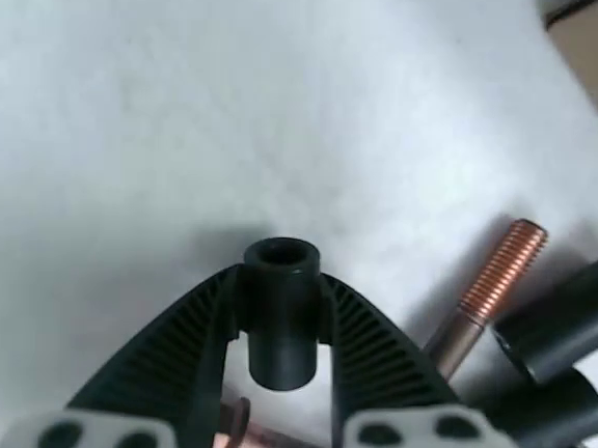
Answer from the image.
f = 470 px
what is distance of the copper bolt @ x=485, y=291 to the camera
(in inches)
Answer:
4.8 in.
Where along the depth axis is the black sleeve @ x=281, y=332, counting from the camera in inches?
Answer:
4.6 in.
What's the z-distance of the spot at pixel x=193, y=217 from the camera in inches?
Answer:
5.0 in.
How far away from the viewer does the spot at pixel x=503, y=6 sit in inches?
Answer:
4.7 in.
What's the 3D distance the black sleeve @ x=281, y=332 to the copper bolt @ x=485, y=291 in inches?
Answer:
2.1 in.
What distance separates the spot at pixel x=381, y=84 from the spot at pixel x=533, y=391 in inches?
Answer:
3.5 in.
